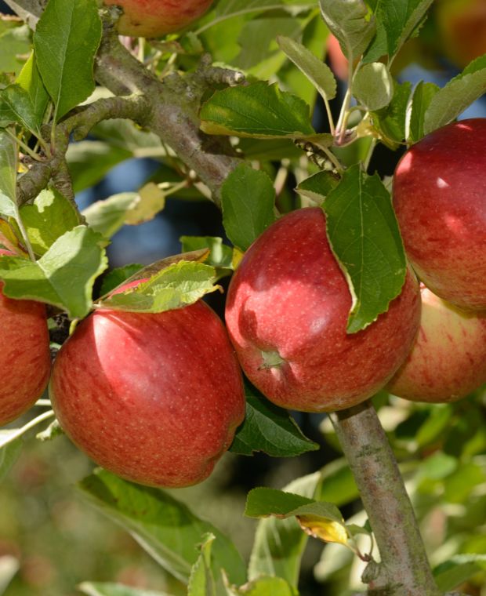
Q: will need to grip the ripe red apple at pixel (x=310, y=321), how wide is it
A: 7.4 cm
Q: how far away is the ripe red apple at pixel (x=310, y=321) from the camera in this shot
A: 46.9 cm
